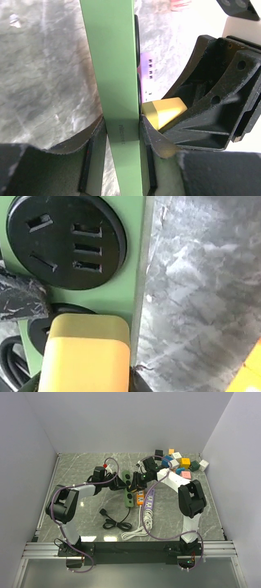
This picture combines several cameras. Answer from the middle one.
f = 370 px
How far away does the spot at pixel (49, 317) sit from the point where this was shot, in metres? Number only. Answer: 0.131
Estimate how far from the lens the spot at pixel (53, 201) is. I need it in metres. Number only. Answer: 0.103
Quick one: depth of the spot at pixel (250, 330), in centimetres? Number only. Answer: 20.0
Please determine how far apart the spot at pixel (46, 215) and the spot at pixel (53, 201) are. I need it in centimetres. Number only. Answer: 0.5
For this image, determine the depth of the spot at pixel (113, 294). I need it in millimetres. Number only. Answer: 126
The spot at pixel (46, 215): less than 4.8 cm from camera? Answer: nope
